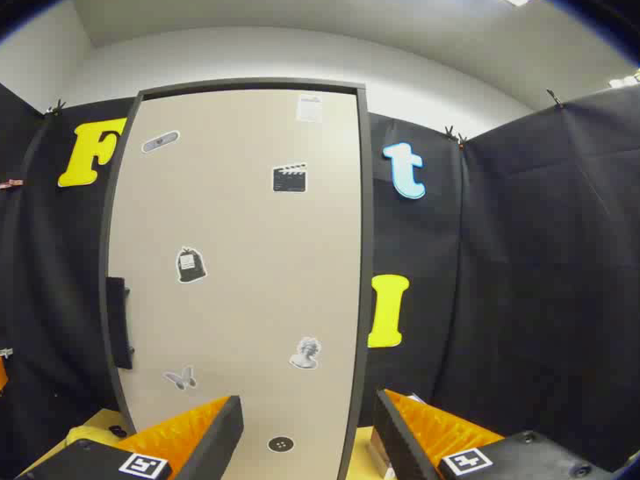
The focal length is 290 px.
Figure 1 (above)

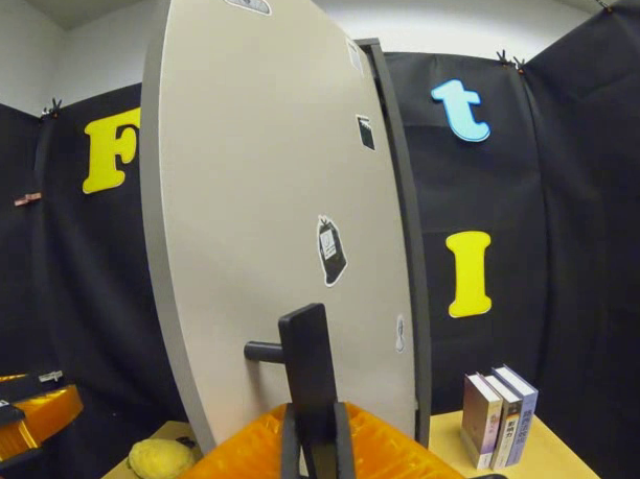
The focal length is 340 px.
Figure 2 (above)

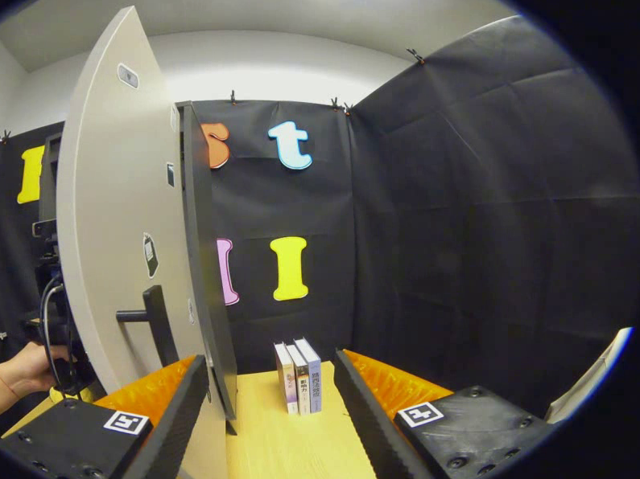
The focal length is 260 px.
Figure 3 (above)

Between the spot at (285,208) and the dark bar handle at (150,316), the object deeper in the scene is the spot at (285,208).
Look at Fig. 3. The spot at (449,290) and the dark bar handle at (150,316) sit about 801 millimeters from each other.
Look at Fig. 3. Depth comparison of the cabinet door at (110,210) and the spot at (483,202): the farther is the spot at (483,202).
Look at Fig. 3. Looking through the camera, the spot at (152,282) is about 213 millimeters away.
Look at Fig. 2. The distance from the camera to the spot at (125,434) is 828 millimeters.
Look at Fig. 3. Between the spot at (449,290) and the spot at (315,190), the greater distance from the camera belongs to the spot at (315,190).
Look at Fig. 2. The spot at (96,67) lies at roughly 866 millimeters from the camera.
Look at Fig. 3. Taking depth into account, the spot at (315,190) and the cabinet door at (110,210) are 1022 millimeters apart.
